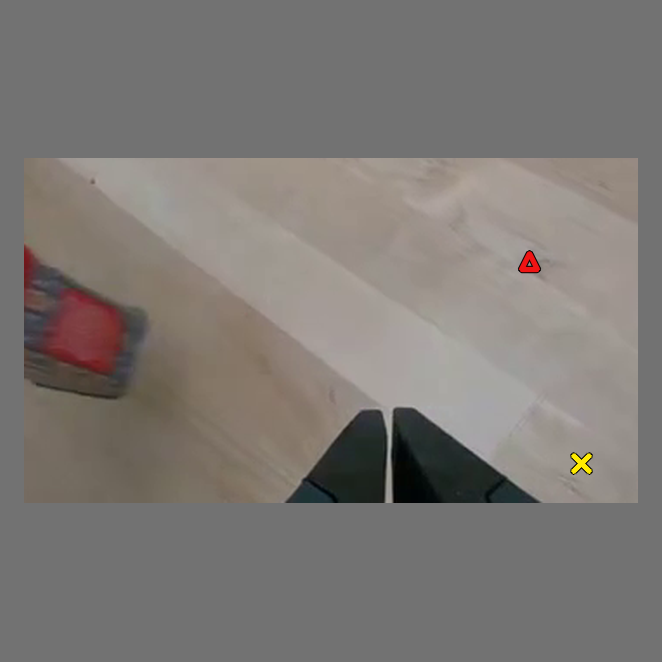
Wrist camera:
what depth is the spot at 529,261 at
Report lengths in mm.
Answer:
271 mm
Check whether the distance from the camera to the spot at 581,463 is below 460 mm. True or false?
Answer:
True
